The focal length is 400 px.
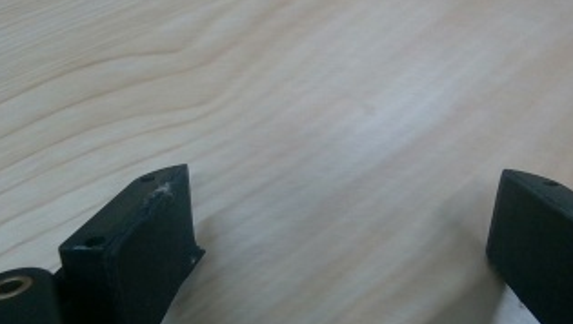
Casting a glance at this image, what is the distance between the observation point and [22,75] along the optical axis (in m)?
0.139

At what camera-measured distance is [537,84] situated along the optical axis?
12.7 centimetres

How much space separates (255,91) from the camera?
131 mm

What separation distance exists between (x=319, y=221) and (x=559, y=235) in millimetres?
57

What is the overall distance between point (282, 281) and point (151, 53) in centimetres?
9.1

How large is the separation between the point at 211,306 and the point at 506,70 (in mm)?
119

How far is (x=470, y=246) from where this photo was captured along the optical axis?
0.103 meters

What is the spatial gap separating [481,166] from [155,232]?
92mm

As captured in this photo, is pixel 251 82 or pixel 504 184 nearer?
pixel 504 184

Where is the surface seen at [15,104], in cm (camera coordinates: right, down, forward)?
(-8.8, -1.9, 13.4)

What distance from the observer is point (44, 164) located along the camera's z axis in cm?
12.2

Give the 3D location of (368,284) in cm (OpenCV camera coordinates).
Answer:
(2.1, 3.2, 9.9)

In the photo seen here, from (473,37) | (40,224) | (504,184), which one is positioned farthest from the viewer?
(473,37)

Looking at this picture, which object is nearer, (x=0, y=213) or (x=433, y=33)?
(x=0, y=213)

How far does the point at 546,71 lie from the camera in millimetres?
129

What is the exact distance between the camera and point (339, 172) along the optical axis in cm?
11.5

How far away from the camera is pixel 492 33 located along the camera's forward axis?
139 mm

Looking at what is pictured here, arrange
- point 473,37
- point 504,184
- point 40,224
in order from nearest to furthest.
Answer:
1. point 504,184
2. point 40,224
3. point 473,37

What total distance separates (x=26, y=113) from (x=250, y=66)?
0.074 meters

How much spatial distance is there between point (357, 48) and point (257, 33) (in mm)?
36

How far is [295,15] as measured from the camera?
147 mm

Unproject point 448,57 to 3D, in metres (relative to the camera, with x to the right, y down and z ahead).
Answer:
(0.056, -0.036, 0.134)

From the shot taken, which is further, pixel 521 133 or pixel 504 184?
pixel 521 133
